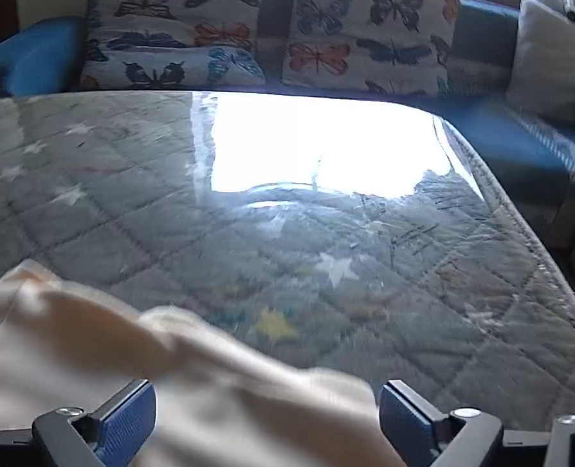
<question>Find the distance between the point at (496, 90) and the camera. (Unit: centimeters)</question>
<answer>It's roughly 172.9cm from the lens.</answer>
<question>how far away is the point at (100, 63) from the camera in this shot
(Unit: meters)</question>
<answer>The camera is 1.396m from the point at (100, 63).</answer>
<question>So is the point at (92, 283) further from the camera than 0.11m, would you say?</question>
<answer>yes</answer>
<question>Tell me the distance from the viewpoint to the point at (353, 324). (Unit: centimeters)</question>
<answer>Around 24.1cm.</answer>
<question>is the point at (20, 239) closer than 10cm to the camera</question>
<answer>no</answer>
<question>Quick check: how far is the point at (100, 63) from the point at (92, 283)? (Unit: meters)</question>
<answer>That's roughly 1.377m.</answer>
